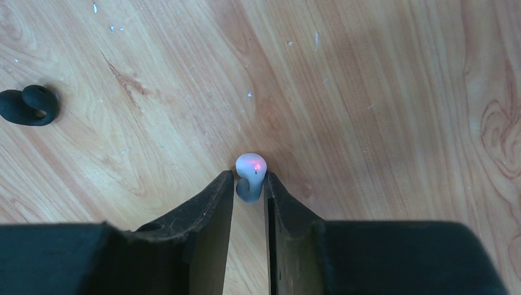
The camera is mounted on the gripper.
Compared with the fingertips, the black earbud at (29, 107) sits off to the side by 11.8 cm left.
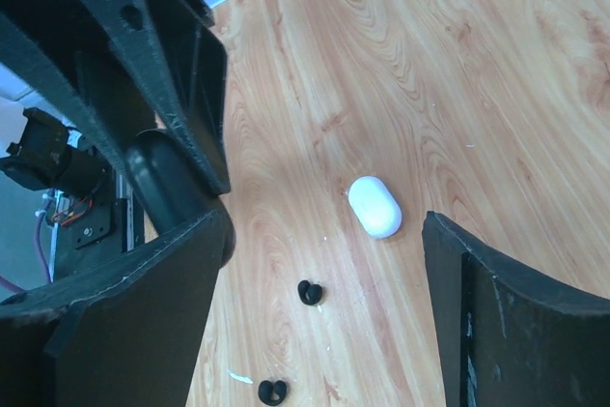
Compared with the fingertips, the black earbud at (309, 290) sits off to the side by 1.9 cm left.
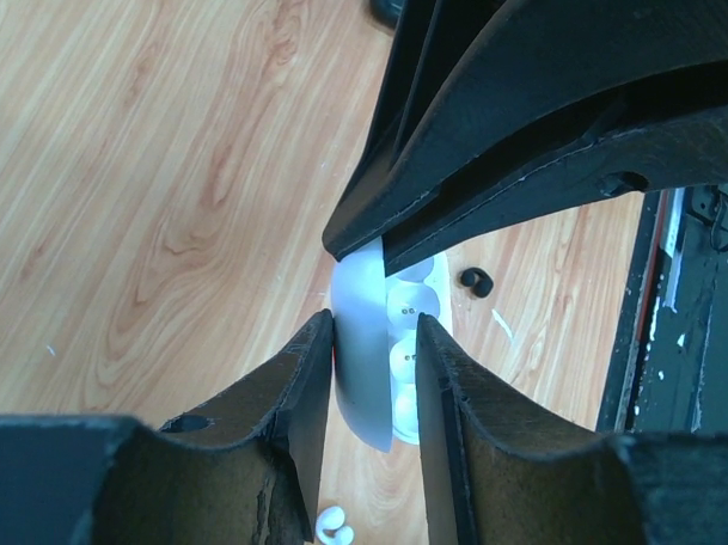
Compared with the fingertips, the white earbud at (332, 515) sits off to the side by 3.0 cm left.
